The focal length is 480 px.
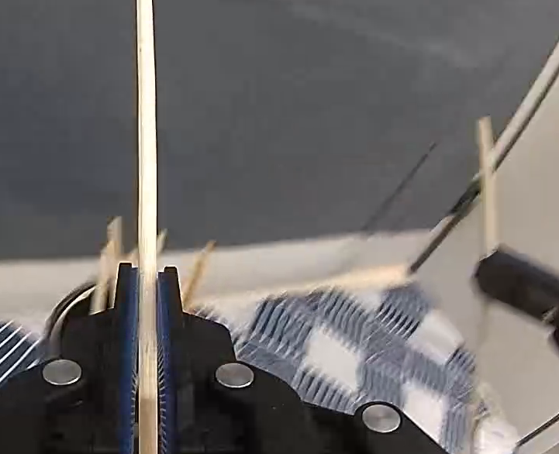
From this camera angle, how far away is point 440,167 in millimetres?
728

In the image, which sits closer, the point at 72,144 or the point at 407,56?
the point at 72,144

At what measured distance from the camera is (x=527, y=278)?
7.14 inches

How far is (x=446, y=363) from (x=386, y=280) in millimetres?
158

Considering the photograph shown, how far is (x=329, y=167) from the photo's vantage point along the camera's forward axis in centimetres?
55.2

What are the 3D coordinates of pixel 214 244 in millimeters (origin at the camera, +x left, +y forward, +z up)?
(75, 553, -20)

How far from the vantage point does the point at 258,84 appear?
15.40 inches

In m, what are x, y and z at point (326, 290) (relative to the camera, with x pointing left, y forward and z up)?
(-0.064, 0.620, -0.082)

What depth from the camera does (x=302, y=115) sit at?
45.5 cm

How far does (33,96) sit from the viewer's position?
287 mm

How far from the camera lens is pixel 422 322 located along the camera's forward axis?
67.3cm

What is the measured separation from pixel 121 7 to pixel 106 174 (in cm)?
15.4

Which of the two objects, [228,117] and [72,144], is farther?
[228,117]

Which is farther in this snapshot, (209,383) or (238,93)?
(238,93)

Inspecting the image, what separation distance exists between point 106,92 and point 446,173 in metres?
0.595

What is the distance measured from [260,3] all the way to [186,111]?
106 mm

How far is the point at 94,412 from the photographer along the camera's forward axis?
0.071m
